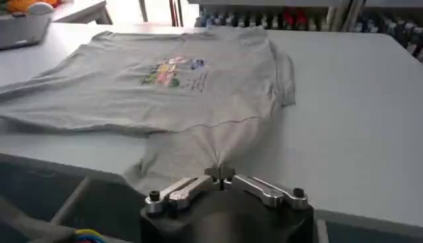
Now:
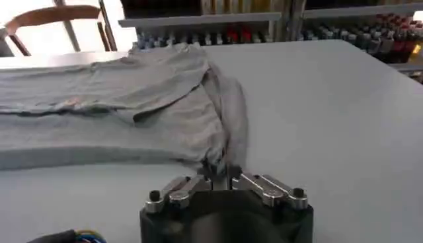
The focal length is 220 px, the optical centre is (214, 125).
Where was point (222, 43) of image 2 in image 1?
[277, 26]
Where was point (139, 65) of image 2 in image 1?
[216, 38]
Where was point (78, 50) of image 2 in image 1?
[146, 20]
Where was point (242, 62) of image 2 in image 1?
[294, 45]
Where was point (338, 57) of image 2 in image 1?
[377, 49]
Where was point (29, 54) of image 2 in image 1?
[112, 21]
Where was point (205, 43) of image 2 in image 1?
[262, 24]
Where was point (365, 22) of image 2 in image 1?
out of view
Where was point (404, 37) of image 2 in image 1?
out of view
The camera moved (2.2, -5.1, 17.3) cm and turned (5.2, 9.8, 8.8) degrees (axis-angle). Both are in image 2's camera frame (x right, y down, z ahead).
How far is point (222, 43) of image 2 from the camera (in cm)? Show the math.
Match in image 1: (277, 26)
Lens distortion: small
With the camera's turn undone = (277, 26) rotated by (-5.2, -9.8, -8.8) degrees = (223, 46)
Shift in y = 46 - 43 = 3 px, too small to triangulate
Depth ~ 126.4 cm
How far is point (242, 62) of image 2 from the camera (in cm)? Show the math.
Match in image 1: (294, 45)
Lens distortion: small
With the camera's turn undone = (294, 45) rotated by (-5.2, -9.8, -8.8) degrees = (241, 62)
Shift in x = 241 - 242 = -1 px, too small to triangulate
Depth ~ 47.6 cm
